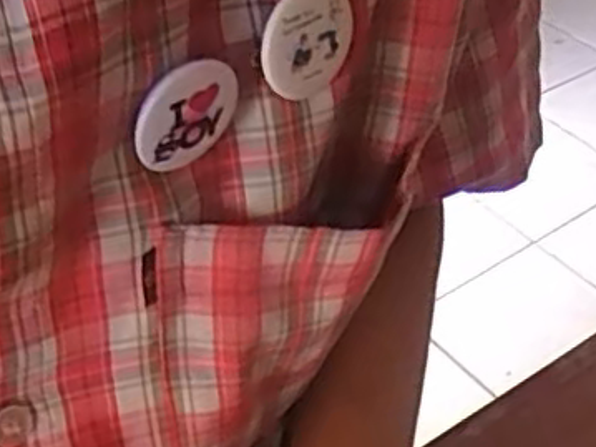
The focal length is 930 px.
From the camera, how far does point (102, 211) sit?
23.7cm

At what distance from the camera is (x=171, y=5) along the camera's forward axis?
22.0 cm

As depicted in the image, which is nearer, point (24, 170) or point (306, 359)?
point (24, 170)

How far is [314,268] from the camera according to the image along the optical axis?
27.1cm

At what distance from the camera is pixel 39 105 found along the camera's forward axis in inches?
7.79

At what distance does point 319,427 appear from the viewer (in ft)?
1.135

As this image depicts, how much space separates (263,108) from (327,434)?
0.466 feet

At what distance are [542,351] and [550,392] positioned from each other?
47.81 inches

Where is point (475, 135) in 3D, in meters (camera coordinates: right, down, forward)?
(0.075, -0.037, 0.395)

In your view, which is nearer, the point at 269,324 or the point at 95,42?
the point at 95,42

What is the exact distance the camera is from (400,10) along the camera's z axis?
0.919 ft

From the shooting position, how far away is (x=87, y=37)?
0.200 metres

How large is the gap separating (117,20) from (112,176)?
44 mm

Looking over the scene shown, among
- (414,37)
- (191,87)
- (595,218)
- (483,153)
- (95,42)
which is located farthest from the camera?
(595,218)

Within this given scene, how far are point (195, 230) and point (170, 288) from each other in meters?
0.018

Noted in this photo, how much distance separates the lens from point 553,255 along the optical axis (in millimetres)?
1607

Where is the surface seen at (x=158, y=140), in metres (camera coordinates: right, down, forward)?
(-0.034, -0.020, 0.229)

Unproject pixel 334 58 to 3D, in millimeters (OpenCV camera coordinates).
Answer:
(10, -44, 252)

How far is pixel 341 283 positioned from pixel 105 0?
0.114 meters

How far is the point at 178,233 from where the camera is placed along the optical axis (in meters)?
0.248

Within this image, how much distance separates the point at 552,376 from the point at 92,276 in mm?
252

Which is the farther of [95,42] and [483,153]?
[483,153]

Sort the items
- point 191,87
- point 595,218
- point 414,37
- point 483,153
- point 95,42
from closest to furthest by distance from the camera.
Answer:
point 95,42
point 191,87
point 414,37
point 483,153
point 595,218
